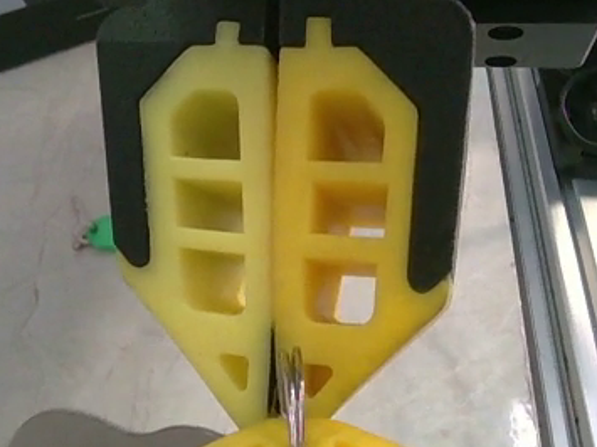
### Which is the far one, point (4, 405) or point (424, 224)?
point (4, 405)

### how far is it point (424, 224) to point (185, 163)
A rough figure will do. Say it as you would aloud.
four centimetres

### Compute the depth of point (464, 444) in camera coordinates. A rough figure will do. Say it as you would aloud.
twenty-eight centimetres

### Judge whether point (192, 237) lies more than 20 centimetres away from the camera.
no

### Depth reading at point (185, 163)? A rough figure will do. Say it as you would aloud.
ten centimetres

